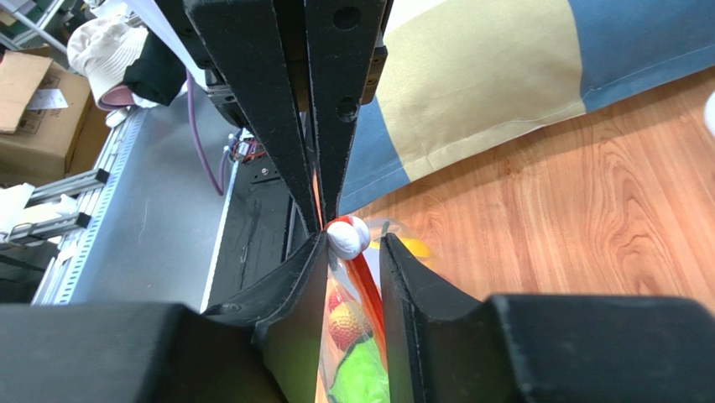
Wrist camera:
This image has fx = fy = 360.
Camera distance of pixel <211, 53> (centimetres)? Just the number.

10.1

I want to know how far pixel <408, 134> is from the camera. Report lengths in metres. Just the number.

0.400

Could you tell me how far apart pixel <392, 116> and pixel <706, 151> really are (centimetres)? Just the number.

30.7

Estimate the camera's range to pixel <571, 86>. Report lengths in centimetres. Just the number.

35.8

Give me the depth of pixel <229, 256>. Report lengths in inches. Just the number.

21.4

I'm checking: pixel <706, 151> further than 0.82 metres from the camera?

no

